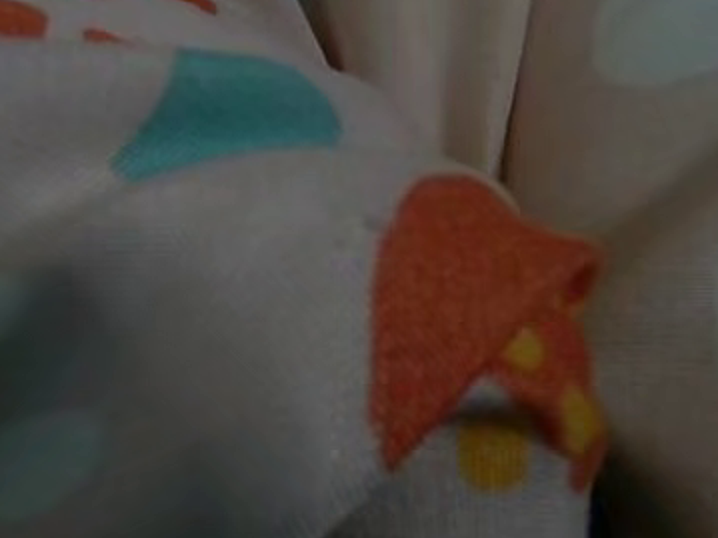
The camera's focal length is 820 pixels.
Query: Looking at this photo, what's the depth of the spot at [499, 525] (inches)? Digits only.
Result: 2.4
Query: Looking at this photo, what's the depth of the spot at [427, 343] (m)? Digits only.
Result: 0.057
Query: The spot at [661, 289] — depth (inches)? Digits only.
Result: 2.9
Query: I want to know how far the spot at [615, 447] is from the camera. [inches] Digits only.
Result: 2.9
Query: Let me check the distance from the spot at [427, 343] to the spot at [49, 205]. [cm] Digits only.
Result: 3.2
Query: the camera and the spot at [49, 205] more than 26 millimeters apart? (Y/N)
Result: Y
